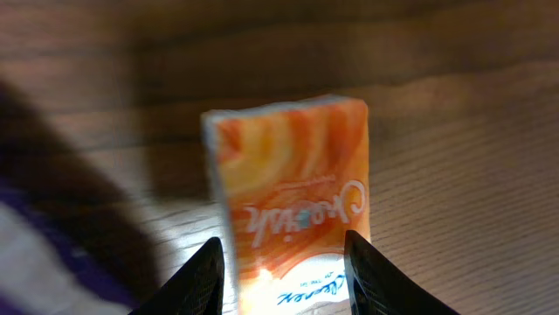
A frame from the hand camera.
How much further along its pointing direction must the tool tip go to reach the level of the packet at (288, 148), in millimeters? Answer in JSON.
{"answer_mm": 16}
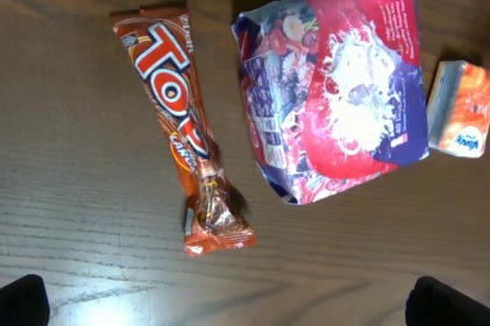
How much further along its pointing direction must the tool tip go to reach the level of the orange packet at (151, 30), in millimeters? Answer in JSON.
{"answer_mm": 176}
